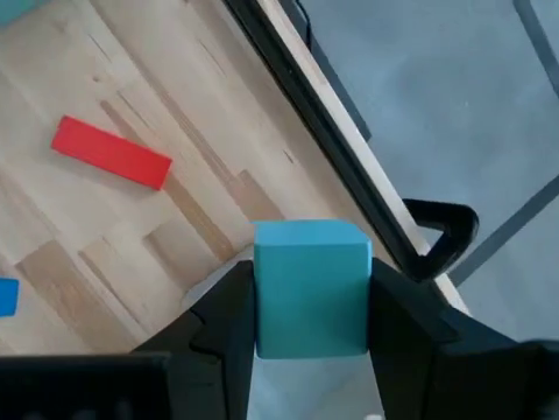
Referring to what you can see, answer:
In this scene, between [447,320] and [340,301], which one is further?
[340,301]

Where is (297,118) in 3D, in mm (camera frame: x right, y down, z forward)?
(17, -87, 362)

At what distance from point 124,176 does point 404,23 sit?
1.343 m

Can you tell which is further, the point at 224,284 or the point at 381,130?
the point at 381,130

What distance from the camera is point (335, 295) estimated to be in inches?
3.70

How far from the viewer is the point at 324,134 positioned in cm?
35.6

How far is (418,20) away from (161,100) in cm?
133.1

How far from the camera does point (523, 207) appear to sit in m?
1.551

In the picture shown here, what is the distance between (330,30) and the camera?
49.81 inches

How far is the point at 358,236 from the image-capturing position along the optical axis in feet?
0.329

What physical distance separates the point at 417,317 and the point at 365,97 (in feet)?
4.393

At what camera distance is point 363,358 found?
396mm

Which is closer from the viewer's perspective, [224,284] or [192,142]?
[224,284]

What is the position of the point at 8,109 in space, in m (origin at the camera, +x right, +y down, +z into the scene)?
(-0.217, -0.081, 0.294)

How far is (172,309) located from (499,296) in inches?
62.50

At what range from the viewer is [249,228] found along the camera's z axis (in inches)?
14.03

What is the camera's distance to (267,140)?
0.355m

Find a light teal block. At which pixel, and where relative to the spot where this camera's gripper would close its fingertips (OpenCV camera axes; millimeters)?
(311, 286), offset (0, 0, -16)
